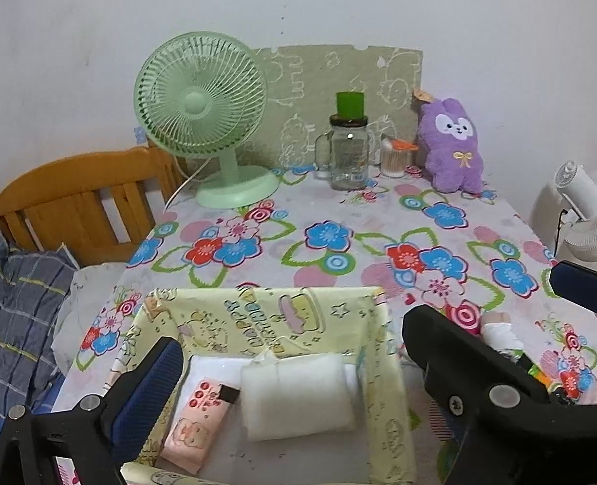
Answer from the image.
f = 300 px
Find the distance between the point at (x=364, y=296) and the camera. 0.221 m.
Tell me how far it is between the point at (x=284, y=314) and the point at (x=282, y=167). 0.518 m.
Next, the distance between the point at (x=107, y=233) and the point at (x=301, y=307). 0.805 m.
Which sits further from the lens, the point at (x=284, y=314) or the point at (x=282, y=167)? The point at (x=282, y=167).
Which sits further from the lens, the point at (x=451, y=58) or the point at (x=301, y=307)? The point at (x=451, y=58).
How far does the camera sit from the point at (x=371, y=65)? 0.552 m.
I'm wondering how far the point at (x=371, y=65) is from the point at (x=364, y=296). 0.548 m.
